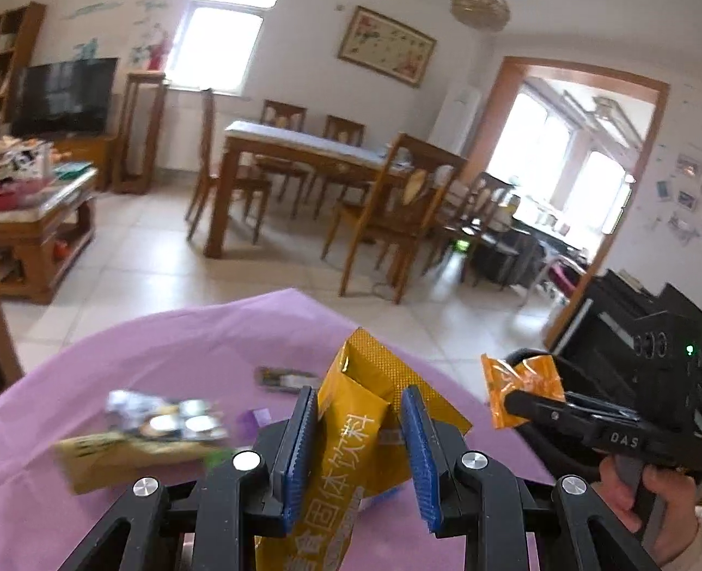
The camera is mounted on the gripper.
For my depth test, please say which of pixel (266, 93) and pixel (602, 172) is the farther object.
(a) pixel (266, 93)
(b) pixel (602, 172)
b
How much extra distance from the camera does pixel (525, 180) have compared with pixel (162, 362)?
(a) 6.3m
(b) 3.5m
b
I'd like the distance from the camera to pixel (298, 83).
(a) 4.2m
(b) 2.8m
b
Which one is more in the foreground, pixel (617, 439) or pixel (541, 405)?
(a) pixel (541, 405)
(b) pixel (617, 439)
b
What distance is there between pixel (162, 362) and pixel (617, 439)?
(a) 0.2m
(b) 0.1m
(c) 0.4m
c
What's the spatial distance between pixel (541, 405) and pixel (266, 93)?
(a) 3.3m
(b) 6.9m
a
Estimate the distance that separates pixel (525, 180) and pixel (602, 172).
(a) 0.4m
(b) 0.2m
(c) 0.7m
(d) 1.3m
d
